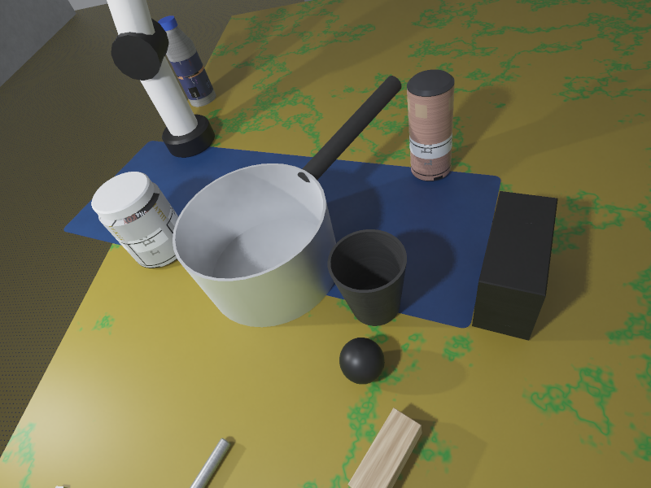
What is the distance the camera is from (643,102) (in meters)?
0.568

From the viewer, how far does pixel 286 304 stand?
430 mm

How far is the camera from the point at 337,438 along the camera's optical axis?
1.205 ft

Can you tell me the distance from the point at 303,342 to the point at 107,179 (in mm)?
2302

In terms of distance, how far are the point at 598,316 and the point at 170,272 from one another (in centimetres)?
49.0

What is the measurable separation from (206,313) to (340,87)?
0.489m

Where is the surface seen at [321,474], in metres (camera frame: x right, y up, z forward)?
(-0.004, -0.198, 0.352)

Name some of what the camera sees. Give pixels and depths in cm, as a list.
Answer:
- cup (369, 271): 44.4 cm
- can (430, 124): 47.8 cm
- ball (361, 360): 36.7 cm
- block (516, 264): 35.2 cm

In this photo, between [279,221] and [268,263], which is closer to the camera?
[268,263]

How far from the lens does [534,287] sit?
33.5cm

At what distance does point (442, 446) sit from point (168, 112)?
1.980 ft

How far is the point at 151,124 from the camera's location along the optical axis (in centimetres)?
263.3

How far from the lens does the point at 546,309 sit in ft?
1.330

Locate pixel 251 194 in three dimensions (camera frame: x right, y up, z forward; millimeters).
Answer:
(-94, 63, 521)

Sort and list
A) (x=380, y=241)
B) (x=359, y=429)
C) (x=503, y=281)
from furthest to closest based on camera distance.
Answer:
(x=380, y=241) → (x=359, y=429) → (x=503, y=281)

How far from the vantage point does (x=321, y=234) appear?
412 millimetres

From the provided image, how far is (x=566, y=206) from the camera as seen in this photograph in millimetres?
480

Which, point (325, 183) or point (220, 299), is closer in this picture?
point (220, 299)
